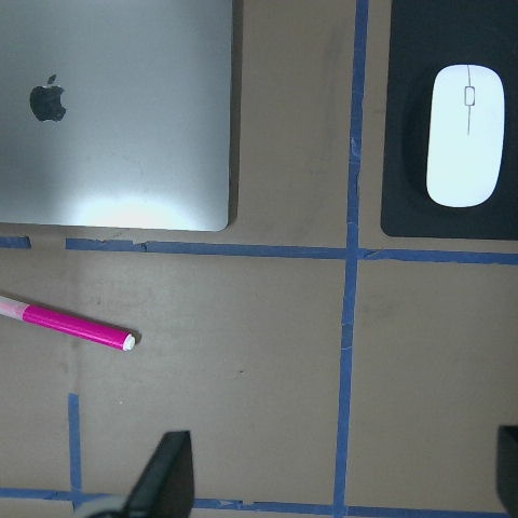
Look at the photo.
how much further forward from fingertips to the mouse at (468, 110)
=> Roughly 24.9 centimetres.
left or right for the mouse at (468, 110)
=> Going by the photo, right.
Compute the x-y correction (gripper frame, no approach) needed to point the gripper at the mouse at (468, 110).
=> It's 11.7 centimetres right and 15.3 centimetres up.
